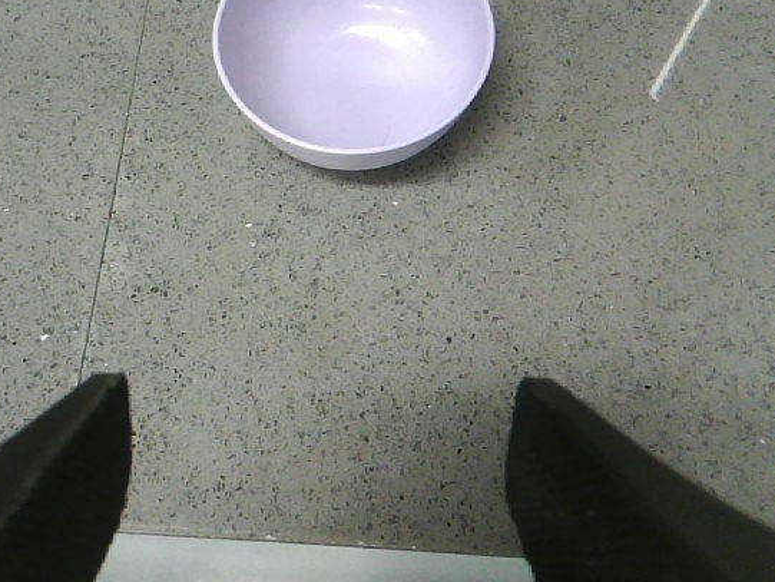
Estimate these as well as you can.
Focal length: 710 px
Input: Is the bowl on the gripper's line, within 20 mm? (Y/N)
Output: N
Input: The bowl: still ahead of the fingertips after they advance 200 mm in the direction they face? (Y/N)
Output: Y
